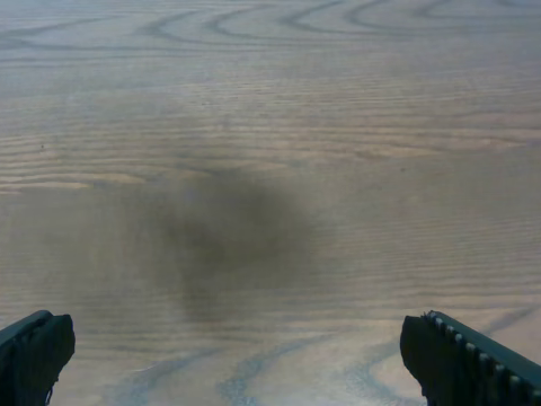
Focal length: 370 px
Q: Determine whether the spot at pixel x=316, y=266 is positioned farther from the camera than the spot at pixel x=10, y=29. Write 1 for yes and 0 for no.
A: 0
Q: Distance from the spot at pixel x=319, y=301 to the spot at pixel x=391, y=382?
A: around 9.0 cm
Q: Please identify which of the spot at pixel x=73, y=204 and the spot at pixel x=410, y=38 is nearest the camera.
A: the spot at pixel x=73, y=204
